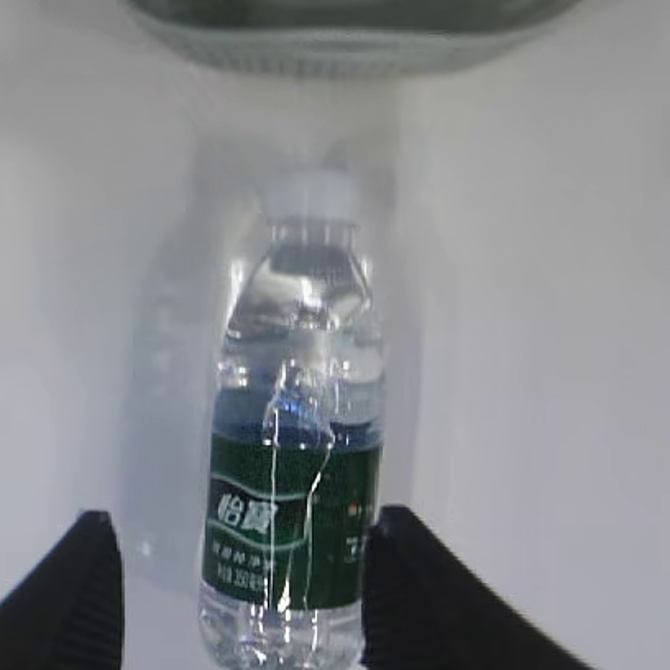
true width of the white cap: 1.5 centimetres
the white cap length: 3.0 centimetres
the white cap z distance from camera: 26.7 centimetres
